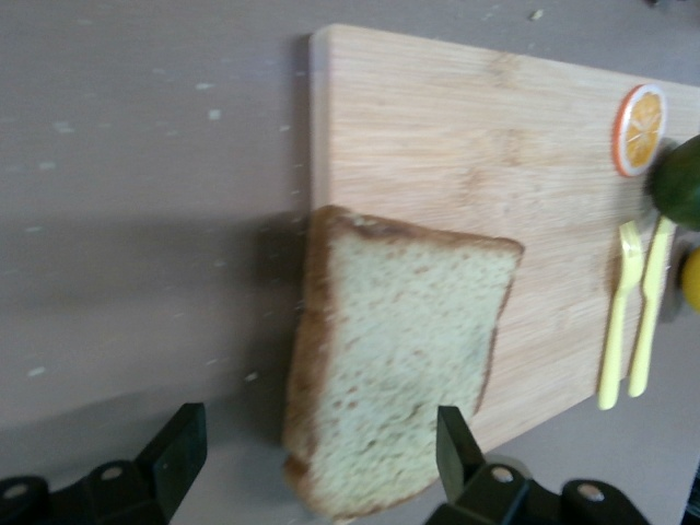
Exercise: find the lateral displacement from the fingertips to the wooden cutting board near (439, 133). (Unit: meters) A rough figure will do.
right by 0.05 meters
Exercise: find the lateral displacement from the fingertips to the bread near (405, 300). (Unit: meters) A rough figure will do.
right by 0.03 meters
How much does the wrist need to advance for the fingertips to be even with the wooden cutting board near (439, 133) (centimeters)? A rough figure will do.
about 4 centimeters
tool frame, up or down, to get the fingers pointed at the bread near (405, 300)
up
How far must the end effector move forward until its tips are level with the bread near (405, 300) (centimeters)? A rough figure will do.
about 3 centimeters
